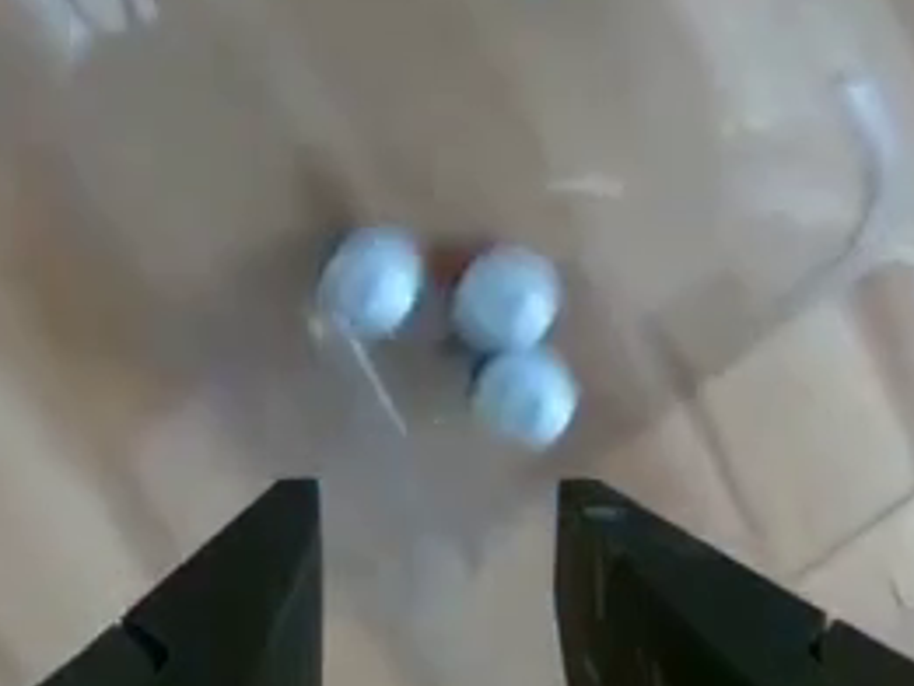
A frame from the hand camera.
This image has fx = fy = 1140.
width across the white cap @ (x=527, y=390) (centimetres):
2
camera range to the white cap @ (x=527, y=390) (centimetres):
23
